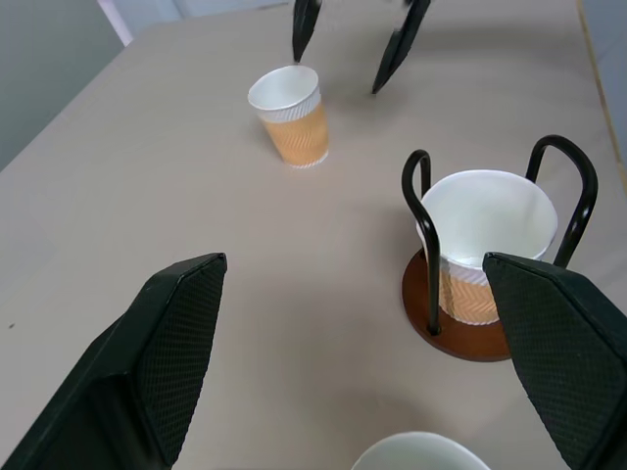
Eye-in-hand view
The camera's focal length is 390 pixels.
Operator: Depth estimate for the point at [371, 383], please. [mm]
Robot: About 265 millimeters
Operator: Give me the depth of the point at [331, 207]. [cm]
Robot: About 37.0 centimeters
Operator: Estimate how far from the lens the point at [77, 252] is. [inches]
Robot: About 16.9 inches
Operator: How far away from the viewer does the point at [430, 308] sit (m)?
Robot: About 0.242 meters
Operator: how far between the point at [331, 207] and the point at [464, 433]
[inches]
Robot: About 8.5 inches
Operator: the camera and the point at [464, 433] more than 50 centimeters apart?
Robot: No
